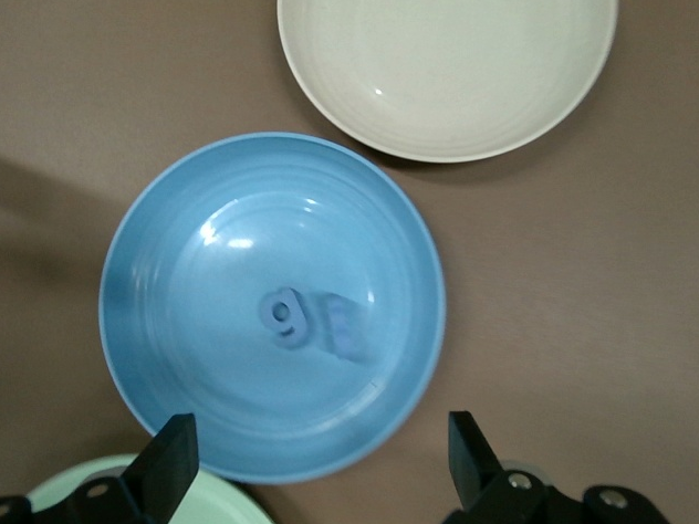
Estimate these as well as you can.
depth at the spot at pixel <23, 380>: 274 mm.
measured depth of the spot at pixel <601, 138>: 267 mm.
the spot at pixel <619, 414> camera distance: 255 mm.
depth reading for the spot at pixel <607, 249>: 262 mm.
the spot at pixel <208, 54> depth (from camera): 284 mm.
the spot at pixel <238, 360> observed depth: 263 mm.
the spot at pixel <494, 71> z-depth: 269 mm.
